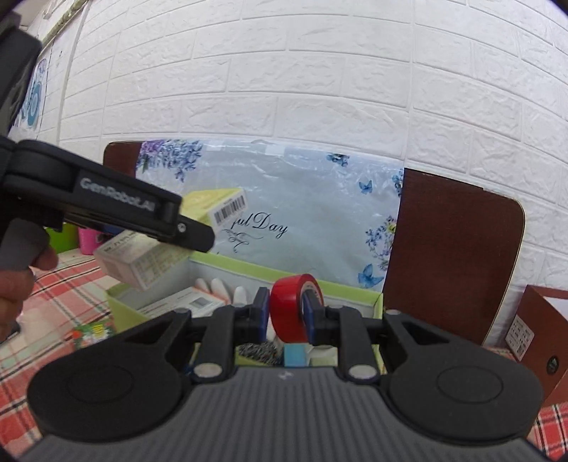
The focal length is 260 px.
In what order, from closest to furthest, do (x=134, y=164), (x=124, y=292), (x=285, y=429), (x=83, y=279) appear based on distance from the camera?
(x=285, y=429) < (x=124, y=292) < (x=83, y=279) < (x=134, y=164)

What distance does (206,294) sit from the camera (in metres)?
0.345

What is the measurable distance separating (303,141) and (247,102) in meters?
0.119

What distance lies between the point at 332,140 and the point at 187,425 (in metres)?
0.383

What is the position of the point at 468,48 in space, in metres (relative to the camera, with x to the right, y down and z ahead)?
(0.286, -0.285, 0.259)

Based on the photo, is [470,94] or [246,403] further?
[470,94]

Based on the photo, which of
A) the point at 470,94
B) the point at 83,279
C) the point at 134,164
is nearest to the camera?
the point at 470,94

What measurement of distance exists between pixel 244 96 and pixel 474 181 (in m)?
0.386

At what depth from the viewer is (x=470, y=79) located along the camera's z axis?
0.898 ft

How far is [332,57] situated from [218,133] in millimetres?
229

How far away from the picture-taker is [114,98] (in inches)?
19.62

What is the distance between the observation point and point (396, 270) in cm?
35.2

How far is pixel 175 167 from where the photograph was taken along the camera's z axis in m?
0.437

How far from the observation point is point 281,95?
1.237 feet

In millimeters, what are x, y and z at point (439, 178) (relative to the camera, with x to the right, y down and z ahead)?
(210, -71, 311)

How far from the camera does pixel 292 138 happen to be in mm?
387

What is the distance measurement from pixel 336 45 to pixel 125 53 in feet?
1.731

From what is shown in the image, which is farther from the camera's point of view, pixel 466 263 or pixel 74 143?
pixel 74 143

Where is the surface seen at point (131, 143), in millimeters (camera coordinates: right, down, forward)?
(-334, -191, 480)

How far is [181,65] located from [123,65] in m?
0.225

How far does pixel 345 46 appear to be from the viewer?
32.6 centimetres

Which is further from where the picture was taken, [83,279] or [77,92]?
[77,92]

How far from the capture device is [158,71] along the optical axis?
17.35 inches
